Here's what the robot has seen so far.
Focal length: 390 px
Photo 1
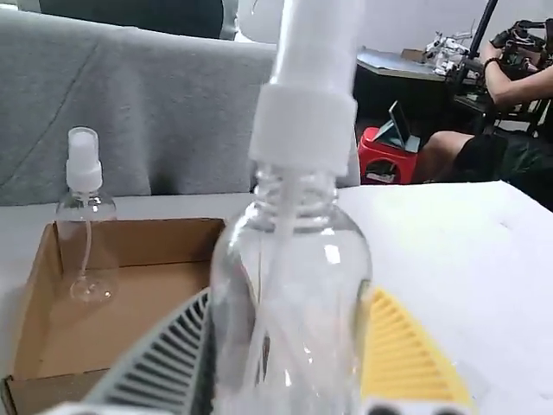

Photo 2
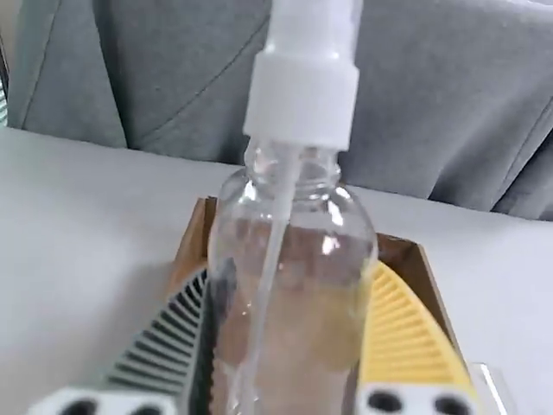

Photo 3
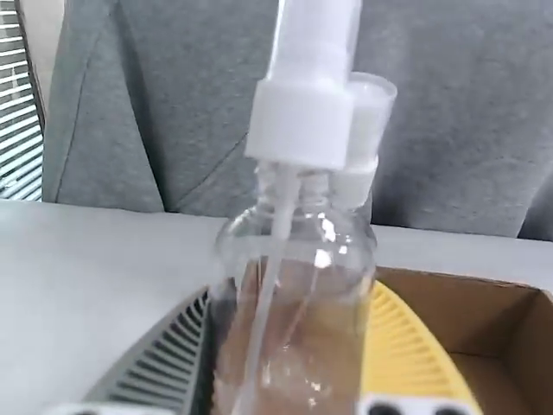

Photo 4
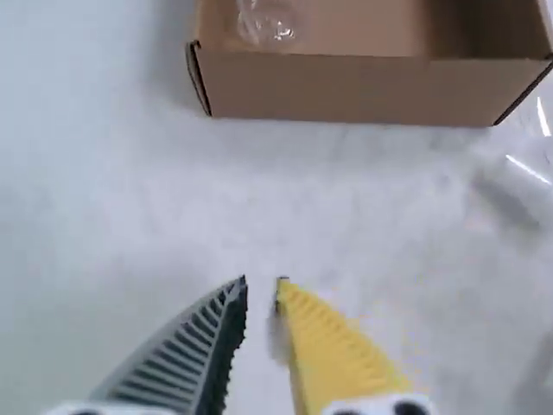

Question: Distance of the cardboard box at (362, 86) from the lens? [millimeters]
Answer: approx. 186 mm

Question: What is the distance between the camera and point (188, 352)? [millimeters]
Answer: approx. 92 mm

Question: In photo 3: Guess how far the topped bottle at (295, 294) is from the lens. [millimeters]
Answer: approx. 89 mm

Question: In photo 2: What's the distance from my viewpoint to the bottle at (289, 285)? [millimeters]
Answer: approx. 87 mm

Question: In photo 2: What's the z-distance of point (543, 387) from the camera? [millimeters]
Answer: approx. 276 mm

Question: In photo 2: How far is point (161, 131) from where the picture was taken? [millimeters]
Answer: approx. 451 mm

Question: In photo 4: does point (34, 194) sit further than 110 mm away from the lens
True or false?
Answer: true

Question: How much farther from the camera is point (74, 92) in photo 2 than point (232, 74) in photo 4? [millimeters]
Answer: 235 mm

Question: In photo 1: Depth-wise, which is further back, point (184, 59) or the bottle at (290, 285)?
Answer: point (184, 59)

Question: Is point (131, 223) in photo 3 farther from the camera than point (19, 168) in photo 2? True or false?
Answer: false

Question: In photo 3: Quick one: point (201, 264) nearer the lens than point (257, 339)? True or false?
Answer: false

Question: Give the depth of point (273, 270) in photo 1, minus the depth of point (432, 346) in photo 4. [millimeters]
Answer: -85 mm

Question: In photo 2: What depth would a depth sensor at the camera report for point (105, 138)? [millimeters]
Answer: approx. 453 mm

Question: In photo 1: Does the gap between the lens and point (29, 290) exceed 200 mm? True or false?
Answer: true

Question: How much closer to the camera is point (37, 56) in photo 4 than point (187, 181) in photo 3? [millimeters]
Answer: 94 mm

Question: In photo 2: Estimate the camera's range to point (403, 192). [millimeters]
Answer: approx. 488 mm

